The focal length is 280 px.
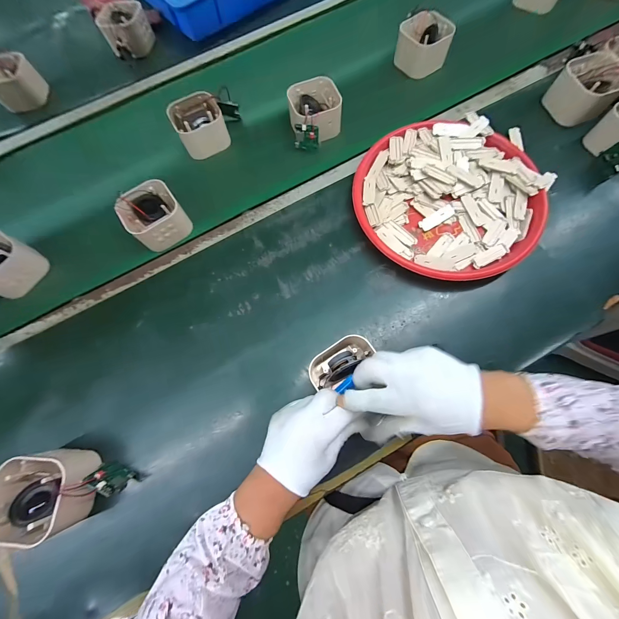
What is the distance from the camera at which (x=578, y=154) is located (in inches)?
19.11

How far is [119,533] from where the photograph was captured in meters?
0.353

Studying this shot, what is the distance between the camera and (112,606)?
33.5 centimetres

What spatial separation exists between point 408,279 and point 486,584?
34.5 centimetres

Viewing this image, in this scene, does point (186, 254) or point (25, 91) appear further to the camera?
point (25, 91)

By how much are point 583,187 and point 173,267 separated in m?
0.713

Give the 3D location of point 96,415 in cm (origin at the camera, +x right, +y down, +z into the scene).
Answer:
(-30.9, 15.4, 40.1)

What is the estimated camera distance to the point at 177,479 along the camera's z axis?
366 mm

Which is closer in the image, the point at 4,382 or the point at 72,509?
the point at 72,509

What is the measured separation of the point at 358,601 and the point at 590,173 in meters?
0.692

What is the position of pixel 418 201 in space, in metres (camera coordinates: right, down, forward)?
(0.180, -0.179, 0.459)

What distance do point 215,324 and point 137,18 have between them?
2.334ft

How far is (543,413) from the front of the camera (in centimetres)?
26.1

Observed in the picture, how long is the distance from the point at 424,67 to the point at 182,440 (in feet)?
2.573

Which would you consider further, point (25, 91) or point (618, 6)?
point (618, 6)

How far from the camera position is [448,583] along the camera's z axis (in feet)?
0.598

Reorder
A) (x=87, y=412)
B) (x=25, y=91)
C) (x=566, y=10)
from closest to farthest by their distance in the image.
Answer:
(x=87, y=412)
(x=25, y=91)
(x=566, y=10)

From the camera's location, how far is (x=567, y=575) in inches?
6.79

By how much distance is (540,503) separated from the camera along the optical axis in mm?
217

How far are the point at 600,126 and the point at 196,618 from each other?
86.0 cm

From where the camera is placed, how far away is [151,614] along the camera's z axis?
10.32 inches

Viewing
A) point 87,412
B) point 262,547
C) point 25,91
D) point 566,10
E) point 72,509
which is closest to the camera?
point 262,547

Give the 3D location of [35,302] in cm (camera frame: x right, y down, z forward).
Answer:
(-52.4, -1.3, 52.8)
